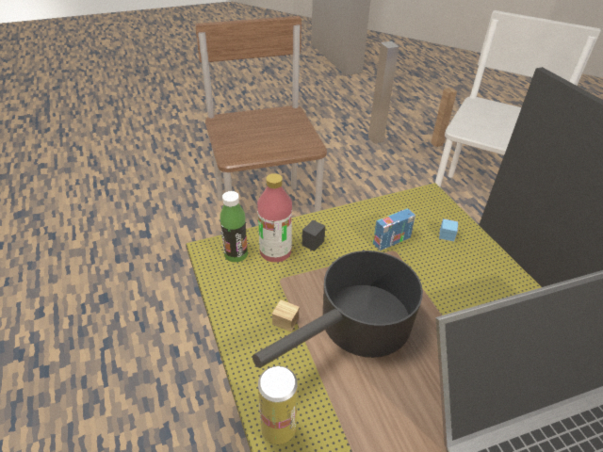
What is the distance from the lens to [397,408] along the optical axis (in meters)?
0.750

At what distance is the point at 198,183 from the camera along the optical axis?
246.5cm

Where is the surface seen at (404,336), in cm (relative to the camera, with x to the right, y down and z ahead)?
(17.7, 18.9, 81.0)

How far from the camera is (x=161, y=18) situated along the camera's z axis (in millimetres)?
4320

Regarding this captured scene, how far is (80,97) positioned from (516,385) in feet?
10.530

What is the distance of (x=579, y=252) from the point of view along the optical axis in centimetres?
110.7

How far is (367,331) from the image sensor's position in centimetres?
76.8

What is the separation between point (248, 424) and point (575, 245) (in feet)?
2.830

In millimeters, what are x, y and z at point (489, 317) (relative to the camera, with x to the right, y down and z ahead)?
(265, 129, 667)

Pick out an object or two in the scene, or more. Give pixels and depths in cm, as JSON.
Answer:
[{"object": "bottle", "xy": [234, 228], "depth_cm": 91.8}]

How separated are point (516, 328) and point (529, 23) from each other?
5.717 ft

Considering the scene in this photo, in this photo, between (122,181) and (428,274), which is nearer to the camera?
(428,274)

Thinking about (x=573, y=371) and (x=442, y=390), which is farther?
(x=573, y=371)

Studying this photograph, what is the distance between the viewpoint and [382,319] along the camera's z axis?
0.874 meters

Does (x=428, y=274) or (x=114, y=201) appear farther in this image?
(x=114, y=201)

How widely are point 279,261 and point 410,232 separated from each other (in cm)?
29.4

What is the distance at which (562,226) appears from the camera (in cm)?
113.5

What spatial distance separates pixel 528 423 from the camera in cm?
72.4
